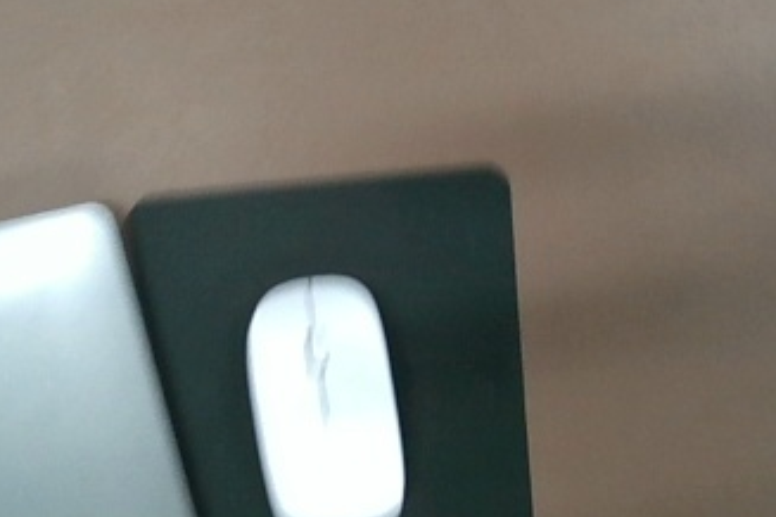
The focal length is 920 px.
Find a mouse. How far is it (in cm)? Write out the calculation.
Position in the image: (316, 340)
Endpoints: (256, 421), (394, 401)
Apparent size = √((394 − 256)² + (421 − 401)²) = 139 px
Actual size ≈ 6.1 cm
Distance = focal length × actual size ÷ apparent size = 920 × 6.1 ÷ 139 = 40.4 cm
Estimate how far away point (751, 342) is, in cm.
41.7
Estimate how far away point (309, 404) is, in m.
0.40
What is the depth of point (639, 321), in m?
0.41
